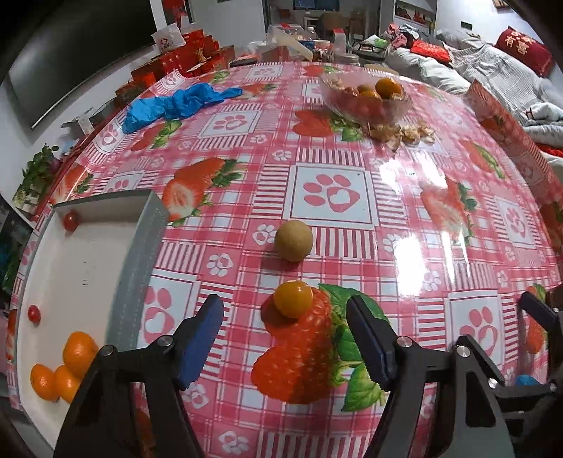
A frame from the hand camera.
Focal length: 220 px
The spot at pixel (298, 204) is at a depth of 0.176 metres.
The range from the camera to the spot at pixel (160, 162) is 0.227 metres.
Relative to the camera, the spot at pixel (121, 292) sits at a depth of 0.114 metres.
A straight line from the spot at pixel (160, 162) to the spot at pixel (298, 204) would be 0.186 metres long.
The distance of the spot at pixel (348, 400) from the spot at pixel (192, 294) is about 0.126 metres.
Measured point to point, the spot at pixel (139, 128) and the spot at pixel (121, 292) are 0.337 metres apart.
The z-distance from the camera to the spot at pixel (239, 297) is 0.140 metres.
